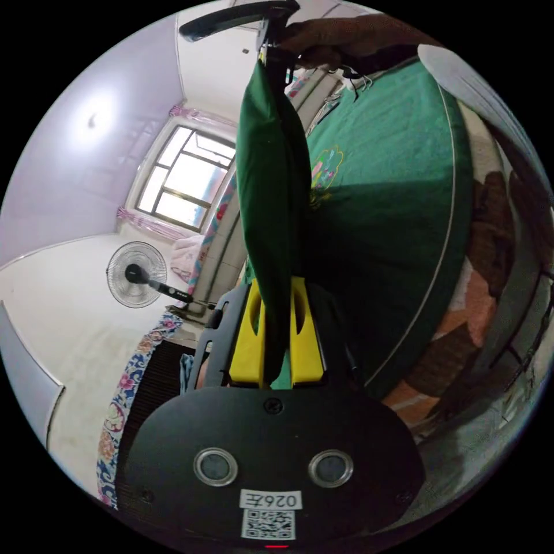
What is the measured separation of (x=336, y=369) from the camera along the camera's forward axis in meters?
0.06

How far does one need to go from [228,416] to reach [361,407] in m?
0.05

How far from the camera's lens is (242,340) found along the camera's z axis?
0.08 metres

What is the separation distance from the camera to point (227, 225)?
1470 millimetres

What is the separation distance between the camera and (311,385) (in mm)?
61

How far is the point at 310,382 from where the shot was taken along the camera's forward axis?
2.40 inches

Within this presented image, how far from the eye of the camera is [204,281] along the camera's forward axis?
5.141ft

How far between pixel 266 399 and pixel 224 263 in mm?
1645

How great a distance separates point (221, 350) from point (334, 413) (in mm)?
56

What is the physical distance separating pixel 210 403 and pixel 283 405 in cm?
2.6

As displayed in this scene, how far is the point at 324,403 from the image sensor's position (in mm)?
46

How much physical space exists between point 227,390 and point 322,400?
34mm

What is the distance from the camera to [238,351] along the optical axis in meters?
0.07

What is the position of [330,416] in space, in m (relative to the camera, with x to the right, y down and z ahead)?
(0.018, 0.046, 0.042)

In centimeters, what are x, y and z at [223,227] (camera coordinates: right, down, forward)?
(-54.2, -52.7, 146.5)

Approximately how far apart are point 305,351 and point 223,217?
1604mm

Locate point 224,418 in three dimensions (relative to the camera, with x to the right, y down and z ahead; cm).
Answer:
(-1.8, 4.6, 4.1)

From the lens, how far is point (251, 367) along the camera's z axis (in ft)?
0.21
